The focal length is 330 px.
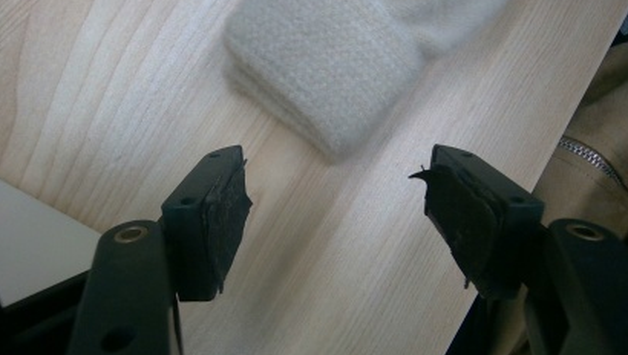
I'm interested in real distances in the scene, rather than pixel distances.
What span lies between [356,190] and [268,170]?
4.5 centimetres

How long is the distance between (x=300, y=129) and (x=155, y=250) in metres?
0.10

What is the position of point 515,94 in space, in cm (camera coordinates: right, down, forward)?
(11.1, -4.6, 18.1)

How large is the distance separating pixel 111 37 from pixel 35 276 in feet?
0.37

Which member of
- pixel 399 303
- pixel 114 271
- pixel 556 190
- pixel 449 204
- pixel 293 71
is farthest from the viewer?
pixel 556 190

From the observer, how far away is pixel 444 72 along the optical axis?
0.18 meters

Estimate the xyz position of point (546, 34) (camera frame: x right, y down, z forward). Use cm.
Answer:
(13.1, -8.1, 18.5)

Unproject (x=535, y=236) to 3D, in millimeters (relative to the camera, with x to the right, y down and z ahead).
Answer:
(49, 13, 72)

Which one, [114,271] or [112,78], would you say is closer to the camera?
[114,271]

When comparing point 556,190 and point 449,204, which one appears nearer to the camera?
point 449,204

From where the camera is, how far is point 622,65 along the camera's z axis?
21.5 centimetres

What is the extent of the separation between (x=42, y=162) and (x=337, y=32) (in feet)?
0.49

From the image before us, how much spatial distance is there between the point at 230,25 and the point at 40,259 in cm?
13.2

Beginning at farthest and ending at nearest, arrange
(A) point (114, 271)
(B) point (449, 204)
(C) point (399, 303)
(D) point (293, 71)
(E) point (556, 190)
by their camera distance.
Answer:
(E) point (556, 190) → (C) point (399, 303) → (D) point (293, 71) → (B) point (449, 204) → (A) point (114, 271)

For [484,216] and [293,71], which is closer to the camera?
[484,216]

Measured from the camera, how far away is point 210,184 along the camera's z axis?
0.09 meters

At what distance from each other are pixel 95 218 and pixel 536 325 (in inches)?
6.73

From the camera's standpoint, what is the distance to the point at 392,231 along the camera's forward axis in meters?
0.17

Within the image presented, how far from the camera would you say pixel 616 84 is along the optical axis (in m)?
0.21

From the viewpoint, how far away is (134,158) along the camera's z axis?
0.16 metres

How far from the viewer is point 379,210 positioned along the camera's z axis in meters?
0.17

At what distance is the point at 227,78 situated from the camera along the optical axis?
16.4 centimetres

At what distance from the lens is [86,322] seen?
2.05 inches
